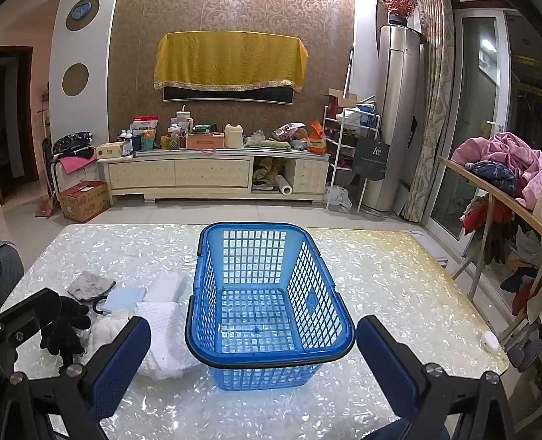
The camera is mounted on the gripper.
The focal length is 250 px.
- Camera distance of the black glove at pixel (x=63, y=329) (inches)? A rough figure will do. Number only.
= 9
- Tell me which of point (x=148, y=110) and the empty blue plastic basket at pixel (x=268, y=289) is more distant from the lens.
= point (x=148, y=110)
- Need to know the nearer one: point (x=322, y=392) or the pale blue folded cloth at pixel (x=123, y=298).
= point (x=322, y=392)
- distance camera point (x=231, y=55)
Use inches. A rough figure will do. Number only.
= 61
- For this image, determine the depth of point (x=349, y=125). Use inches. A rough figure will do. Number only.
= 64
